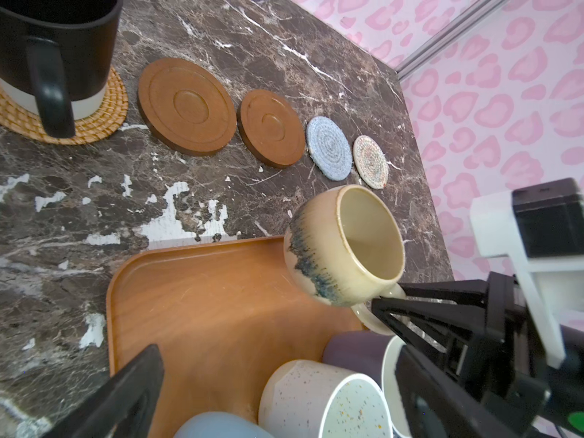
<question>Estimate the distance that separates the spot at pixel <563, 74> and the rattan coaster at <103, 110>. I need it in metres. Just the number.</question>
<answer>0.813</answer>
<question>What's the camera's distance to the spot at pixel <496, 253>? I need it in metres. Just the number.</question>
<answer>0.151</answer>
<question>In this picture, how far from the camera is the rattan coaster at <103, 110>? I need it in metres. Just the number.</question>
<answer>0.218</answer>
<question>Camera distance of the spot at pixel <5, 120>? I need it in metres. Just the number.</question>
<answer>0.174</answer>
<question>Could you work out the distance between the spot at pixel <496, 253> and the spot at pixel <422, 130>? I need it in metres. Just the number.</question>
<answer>0.694</answer>
